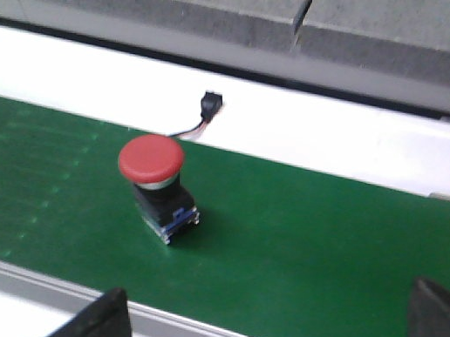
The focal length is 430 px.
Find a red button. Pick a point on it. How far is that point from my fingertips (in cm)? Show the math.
Where the fingertips would meet: pixel (275, 316), depth ≈ 11.7 cm
Red button: pixel (152, 157), depth ≈ 25.9 cm
Forward = object depth - fingertip depth = 25.9 - 11.7 = 14.2 cm
Right of the fingertips ≈ -7.1 cm
Down from the fingertips ≈ -5.7 cm
Straight-line distance = √(forward² + right² + down²) = √(14.2² + (-7.1)² + (-5.7)²) = 16.9 cm
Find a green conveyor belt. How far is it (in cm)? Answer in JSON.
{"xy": [301, 260], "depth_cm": 30.1}
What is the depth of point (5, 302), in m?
0.348
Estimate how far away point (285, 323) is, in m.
0.274
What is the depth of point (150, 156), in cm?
25.9
